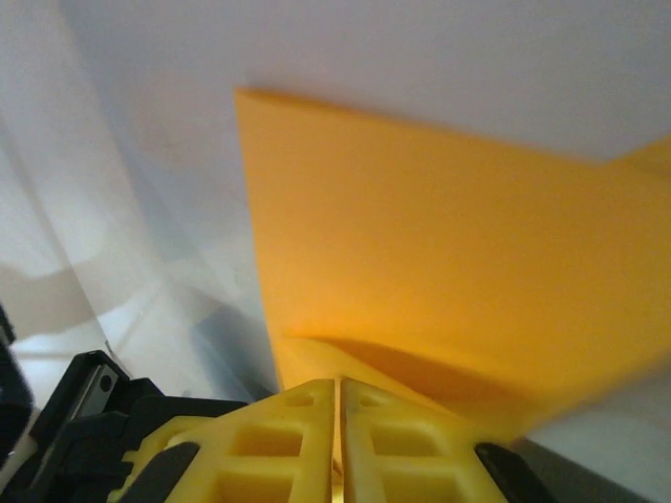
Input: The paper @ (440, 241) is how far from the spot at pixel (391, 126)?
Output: 18 mm
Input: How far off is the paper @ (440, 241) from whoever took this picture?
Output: 60 mm
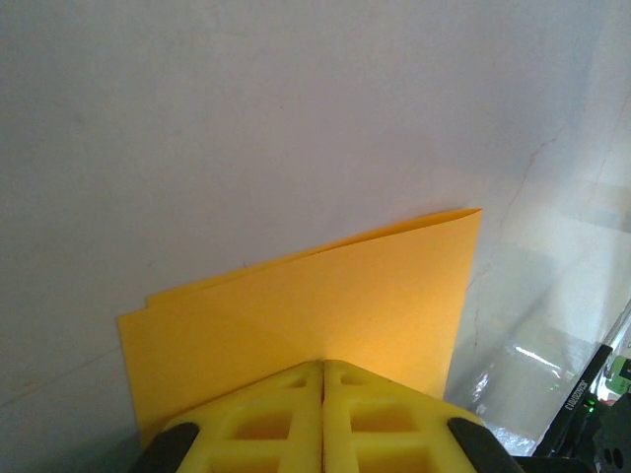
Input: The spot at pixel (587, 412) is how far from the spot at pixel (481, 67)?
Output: 395 mm
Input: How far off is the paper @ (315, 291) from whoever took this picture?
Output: 84 mm
